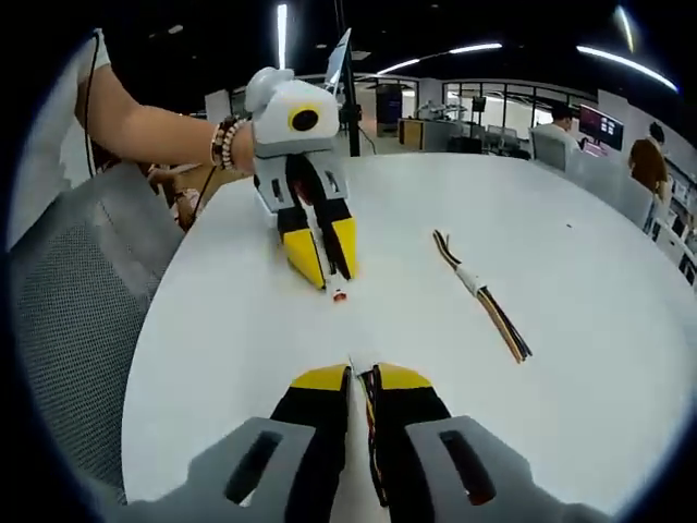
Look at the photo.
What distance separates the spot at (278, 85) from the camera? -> around 0.14 meters
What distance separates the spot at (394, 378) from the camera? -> around 0.09 meters
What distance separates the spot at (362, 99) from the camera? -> around 4.84 meters
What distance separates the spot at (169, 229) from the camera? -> around 0.26 meters
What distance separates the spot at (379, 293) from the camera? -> around 0.17 meters
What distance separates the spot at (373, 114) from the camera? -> around 5.06 meters
